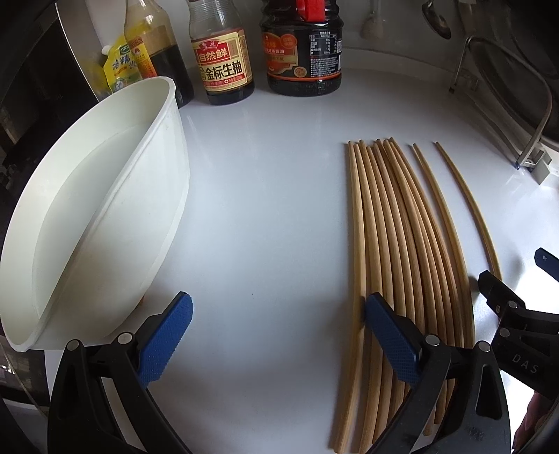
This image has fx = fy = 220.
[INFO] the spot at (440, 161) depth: 6.5 inches
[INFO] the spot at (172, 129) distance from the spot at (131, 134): 6.1 inches
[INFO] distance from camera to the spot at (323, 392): 3.8 inches
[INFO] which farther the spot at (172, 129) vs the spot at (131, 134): The spot at (131, 134)
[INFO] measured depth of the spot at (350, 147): 6.8 inches
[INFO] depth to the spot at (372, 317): 4.0 inches
